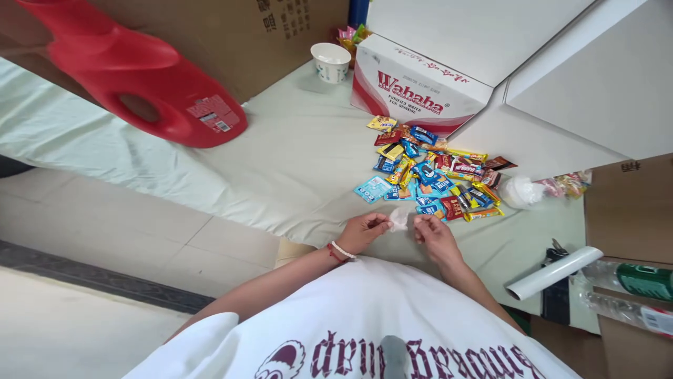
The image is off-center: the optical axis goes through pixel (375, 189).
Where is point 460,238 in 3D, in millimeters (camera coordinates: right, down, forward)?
(229, 174, 448)

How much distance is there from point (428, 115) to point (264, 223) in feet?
1.798

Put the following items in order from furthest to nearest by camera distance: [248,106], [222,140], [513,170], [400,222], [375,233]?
[513,170], [248,106], [222,140], [400,222], [375,233]

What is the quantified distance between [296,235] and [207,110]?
37.1cm

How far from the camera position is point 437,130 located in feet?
1.646

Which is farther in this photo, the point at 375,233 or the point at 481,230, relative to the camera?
the point at 481,230

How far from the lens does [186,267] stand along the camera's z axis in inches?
27.98

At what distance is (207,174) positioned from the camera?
37.2cm

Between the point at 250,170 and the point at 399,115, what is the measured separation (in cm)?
45.4

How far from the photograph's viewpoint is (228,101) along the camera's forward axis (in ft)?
1.143

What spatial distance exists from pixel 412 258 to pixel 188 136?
0.604m

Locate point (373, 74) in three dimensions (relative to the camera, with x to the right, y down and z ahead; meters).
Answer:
(-0.004, -0.373, 0.406)

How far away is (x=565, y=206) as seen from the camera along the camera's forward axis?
1.921 feet

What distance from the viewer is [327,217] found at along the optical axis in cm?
39.9

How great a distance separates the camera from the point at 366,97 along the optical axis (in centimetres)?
48.1

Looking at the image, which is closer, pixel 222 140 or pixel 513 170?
pixel 222 140

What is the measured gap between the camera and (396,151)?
48.2 centimetres

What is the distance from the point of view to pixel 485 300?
0.960 feet

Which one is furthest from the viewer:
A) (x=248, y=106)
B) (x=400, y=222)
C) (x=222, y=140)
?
(x=248, y=106)

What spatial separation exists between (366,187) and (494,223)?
0.392 meters

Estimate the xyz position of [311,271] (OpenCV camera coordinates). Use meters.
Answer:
(-0.107, 0.182, 0.279)

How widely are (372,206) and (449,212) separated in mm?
218
